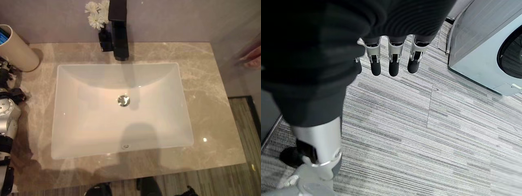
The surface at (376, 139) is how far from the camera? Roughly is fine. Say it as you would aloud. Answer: Twenty-three inches.
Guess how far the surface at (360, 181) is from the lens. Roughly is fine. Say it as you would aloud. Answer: Twenty inches.
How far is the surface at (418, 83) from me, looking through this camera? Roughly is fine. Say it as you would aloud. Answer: Thirty inches.
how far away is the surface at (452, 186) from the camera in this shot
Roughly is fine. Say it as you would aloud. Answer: Twenty-four inches.
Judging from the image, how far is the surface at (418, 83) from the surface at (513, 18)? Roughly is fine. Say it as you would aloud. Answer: Nineteen inches.
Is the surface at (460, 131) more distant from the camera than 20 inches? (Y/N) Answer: Y.
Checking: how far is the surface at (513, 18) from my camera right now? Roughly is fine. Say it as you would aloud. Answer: Twenty-one inches.
